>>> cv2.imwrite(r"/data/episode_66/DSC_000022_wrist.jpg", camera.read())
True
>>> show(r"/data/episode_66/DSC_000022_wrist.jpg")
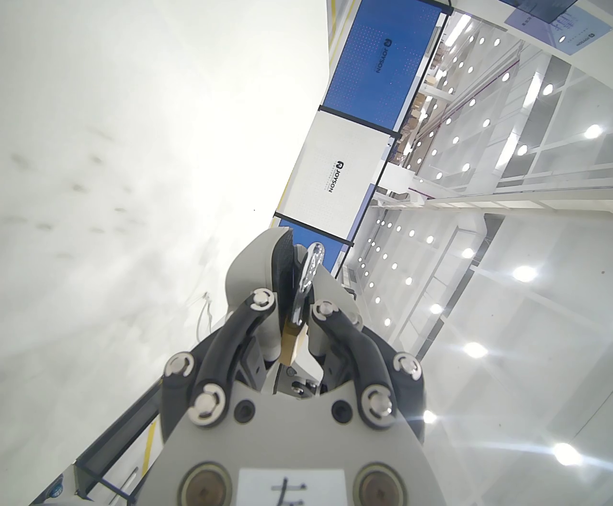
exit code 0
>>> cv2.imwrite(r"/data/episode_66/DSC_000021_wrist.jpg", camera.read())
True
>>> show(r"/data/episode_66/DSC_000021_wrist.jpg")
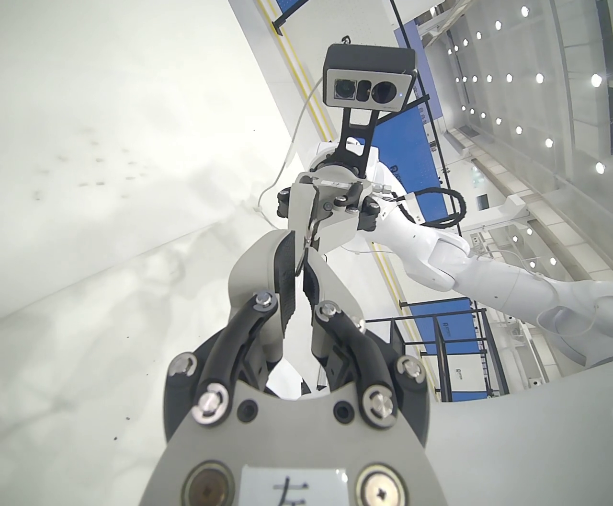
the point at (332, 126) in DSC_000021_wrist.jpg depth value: 2.84 meters
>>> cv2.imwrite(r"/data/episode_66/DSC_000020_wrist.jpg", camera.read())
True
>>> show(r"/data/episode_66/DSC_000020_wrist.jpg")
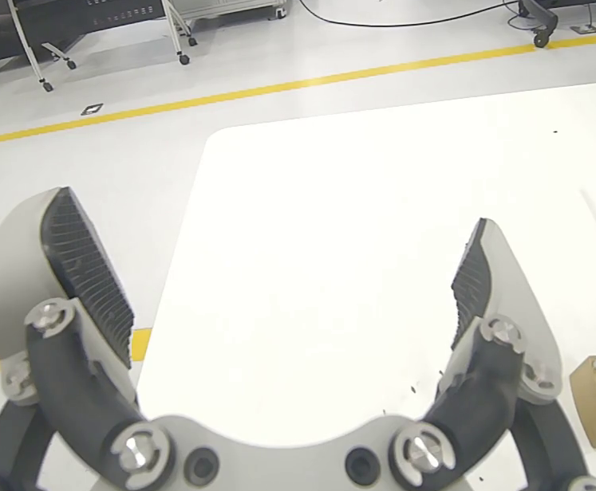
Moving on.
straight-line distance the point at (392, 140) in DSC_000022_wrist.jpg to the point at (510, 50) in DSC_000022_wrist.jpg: 10.91 meters
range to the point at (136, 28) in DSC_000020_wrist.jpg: 3.35 meters
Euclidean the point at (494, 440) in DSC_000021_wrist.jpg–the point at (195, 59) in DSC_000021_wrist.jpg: 0.70 meters
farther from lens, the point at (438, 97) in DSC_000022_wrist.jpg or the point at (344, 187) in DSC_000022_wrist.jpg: The point at (438, 97) in DSC_000022_wrist.jpg
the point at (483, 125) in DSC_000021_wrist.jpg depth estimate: 6.05 meters
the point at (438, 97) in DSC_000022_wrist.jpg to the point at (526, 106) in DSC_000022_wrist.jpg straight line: 5.47 meters
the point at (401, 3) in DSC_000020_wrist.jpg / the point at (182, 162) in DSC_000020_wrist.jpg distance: 2.27 meters
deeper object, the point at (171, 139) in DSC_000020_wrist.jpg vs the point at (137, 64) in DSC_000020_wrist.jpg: The point at (137, 64) in DSC_000020_wrist.jpg
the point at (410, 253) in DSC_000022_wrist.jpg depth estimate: 11.78 meters
